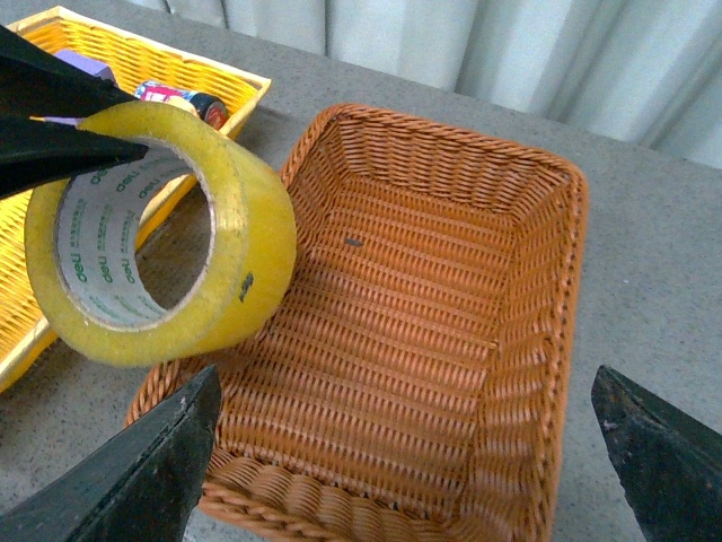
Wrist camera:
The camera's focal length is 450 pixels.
Input: Where in the image do you see the tape, and how far from the camera (in millimeters)?
Output: [243, 242], 170 mm
Input: How far off is the spot at [681, 424] from whoever took this picture?
Output: around 80 mm
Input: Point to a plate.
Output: I don't see any plate in this image.
Input: How far does the spot at [690, 172] lie from the point of view of this shot?
Output: around 492 mm
